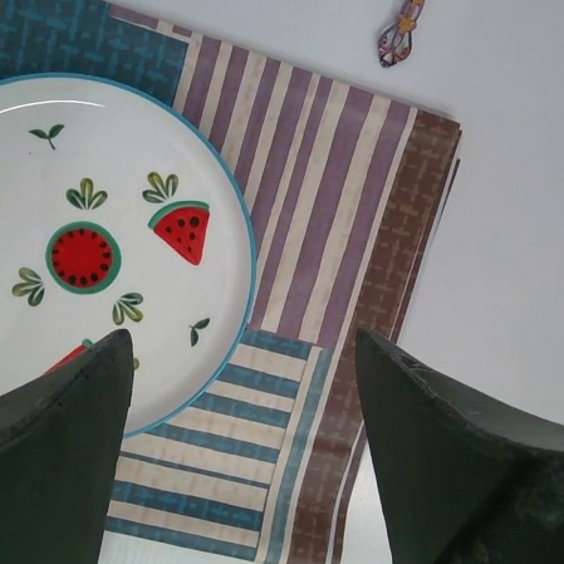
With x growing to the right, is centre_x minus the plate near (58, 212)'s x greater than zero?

yes

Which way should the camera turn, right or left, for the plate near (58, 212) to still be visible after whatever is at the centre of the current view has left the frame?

left

